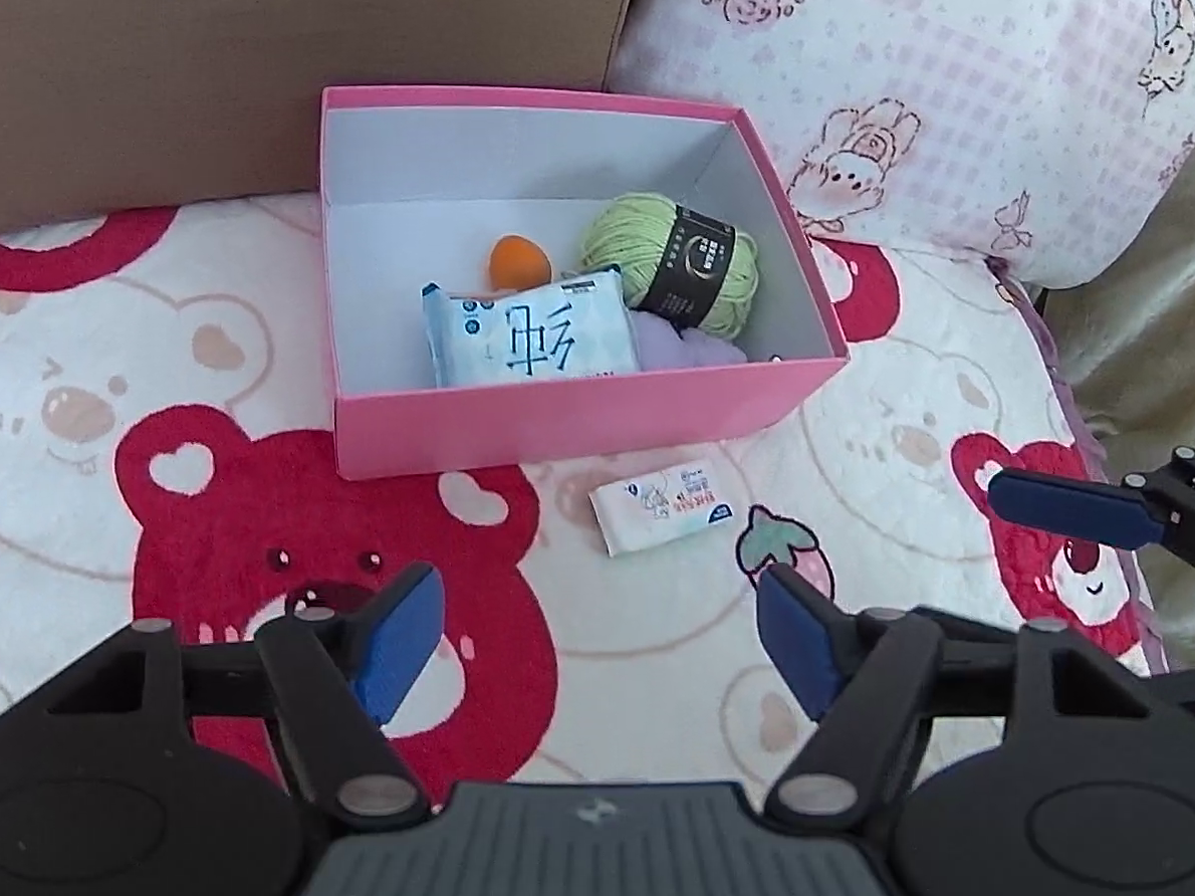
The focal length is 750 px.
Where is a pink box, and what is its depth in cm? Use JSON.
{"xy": [585, 415], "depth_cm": 39.3}
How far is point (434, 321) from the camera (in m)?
0.407
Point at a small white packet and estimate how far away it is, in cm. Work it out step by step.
Pixel: (661, 505)
Opposite edges: (653, 472), (673, 541)
Span in pixels = √((673 − 653)² + (541 − 472)²) = 72 px
Actual span ≈ 4.3 cm
Distance = focal length × actual span ÷ span in pixels = 750 × 4.3 ÷ 72 = 44.8 cm
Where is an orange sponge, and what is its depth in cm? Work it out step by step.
Pixel: (517, 260)
Opposite edges: (488, 265), (549, 259)
Span in pixels = √((549 − 488)² + (265 − 259)²) = 61 px
Actual span ≈ 3.9 cm
Distance = focal length × actual span ÷ span in pixels = 750 × 3.9 ÷ 61 = 48.0 cm
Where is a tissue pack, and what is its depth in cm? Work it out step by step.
Pixel: (530, 337)
Opposite edges: (427, 338), (629, 321)
Span in pixels = √((629 − 427)² + (338 − 321)²) = 203 px
Actual span ≈ 11.9 cm
Distance = focal length × actual span ÷ span in pixels = 750 × 11.9 ÷ 203 = 44.0 cm
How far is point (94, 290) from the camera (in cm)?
39.8
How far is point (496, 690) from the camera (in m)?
0.377
